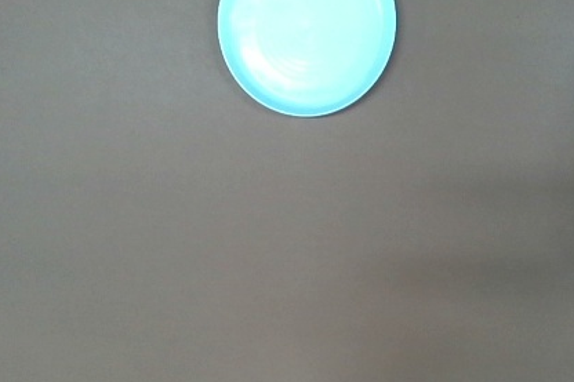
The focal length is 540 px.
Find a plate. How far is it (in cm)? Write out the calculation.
Position in the image: (307, 2)
Endpoints: (218, 22), (395, 22)
Span in pixels = 395 − 218 = 177 px
Actual span ≈ 18.4 cm
Distance from the camera = focal length × actual span / span in pixels = 540 × 18.4 / 177 = 56.1 cm
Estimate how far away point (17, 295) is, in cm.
66.4
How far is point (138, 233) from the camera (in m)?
0.635
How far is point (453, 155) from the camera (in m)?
0.590
